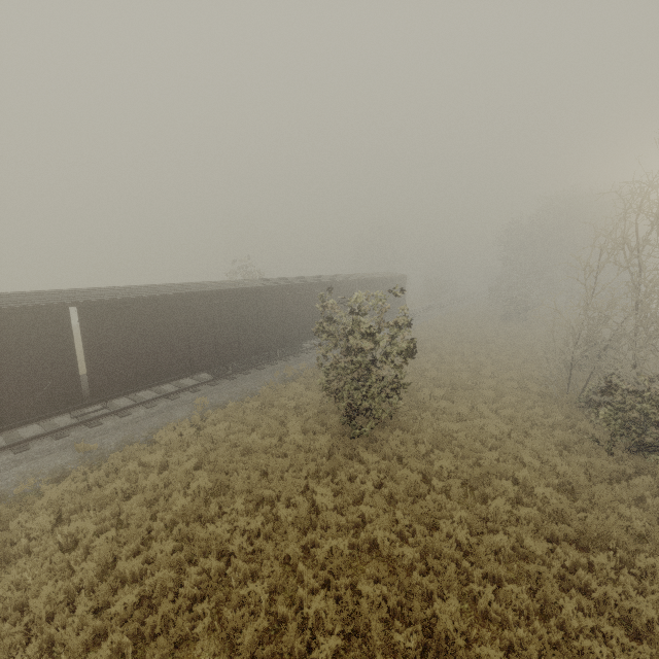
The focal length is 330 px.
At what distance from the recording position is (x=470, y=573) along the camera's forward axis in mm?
7156

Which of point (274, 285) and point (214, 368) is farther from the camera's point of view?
point (274, 285)

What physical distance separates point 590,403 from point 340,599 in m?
13.6

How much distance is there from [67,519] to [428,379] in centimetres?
1586

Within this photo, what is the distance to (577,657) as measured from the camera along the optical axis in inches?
224

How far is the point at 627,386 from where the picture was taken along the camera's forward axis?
1121 cm

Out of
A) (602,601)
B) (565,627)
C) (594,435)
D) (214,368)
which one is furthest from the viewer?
(214,368)

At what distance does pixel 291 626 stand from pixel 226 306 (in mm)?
12565

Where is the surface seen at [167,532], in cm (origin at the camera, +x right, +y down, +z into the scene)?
(-412, 516, 837)

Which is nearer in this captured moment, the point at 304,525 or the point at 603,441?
the point at 304,525

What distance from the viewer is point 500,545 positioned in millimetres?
7766

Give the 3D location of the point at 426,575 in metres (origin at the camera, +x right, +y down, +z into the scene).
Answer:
(2.16, 5.44, 7.30)

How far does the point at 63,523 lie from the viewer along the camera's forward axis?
859 cm

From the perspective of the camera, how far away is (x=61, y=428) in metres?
11.9

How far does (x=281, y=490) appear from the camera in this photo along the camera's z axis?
373 inches

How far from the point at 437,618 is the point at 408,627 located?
1.92 ft

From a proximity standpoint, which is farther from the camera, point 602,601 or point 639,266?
point 639,266

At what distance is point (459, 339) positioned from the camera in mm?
28172

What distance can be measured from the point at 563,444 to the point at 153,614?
13425 millimetres

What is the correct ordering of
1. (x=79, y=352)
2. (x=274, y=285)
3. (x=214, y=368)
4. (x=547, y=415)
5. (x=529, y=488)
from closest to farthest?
1. (x=529, y=488)
2. (x=547, y=415)
3. (x=214, y=368)
4. (x=274, y=285)
5. (x=79, y=352)

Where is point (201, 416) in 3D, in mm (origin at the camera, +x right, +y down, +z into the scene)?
(-5447, 3697, 14000)
